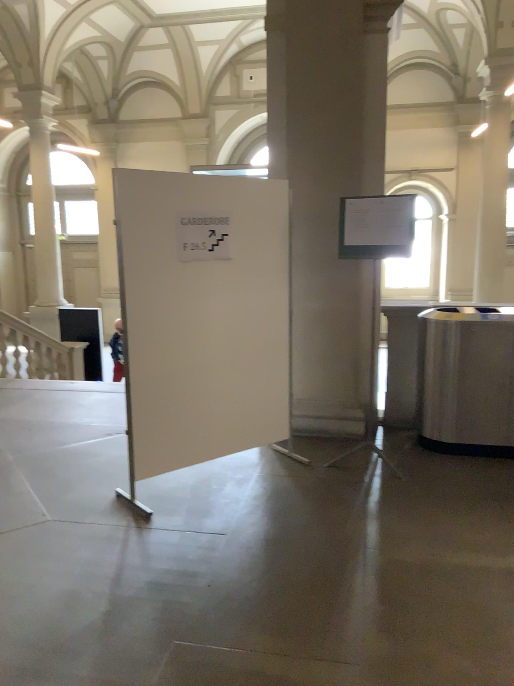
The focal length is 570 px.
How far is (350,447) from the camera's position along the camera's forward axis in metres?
4.30

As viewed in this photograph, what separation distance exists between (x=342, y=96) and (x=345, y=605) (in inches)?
135

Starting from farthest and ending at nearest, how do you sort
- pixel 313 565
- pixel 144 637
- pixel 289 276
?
pixel 289 276 > pixel 313 565 > pixel 144 637

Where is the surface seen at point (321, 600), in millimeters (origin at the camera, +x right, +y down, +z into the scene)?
(272, 1116, 2463)

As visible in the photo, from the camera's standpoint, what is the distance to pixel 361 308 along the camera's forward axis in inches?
174

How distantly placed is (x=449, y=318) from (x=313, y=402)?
124 cm

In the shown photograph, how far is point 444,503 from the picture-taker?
3346 millimetres

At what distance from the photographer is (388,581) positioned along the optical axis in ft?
8.50

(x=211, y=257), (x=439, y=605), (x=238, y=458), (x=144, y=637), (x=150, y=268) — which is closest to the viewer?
(x=144, y=637)

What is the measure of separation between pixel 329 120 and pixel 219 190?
4.11 feet

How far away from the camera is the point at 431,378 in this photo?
13.6ft

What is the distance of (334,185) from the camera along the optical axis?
4289mm

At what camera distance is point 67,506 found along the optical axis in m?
3.37

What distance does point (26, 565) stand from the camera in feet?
9.09

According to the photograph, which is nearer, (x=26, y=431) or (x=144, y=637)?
(x=144, y=637)

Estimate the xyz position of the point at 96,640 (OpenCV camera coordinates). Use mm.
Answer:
(-633, 1171, 2238)

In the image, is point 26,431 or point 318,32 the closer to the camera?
point 318,32

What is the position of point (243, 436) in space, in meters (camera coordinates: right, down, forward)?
(-0.10, 0.65, 3.87)

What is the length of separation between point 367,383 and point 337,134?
1904 mm

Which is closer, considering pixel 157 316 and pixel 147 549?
pixel 147 549

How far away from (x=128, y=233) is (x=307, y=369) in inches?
76.0

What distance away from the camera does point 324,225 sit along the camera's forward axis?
4.34 meters

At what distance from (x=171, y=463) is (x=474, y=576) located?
183cm
